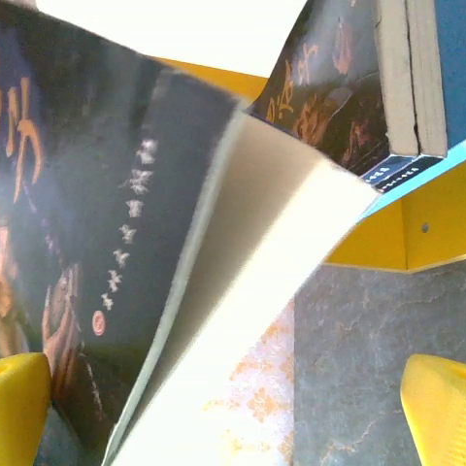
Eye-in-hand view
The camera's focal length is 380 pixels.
Input: What advance is still needed to bring the fingertips level with the cover at <85, 159>?
Output: 0.6 centimeters
Input: Operator question: how far should I jog the arm left/right and up/down to center on the cover at <85, 159>?
Output: left by 2.9 centimeters; up by 5.2 centimeters
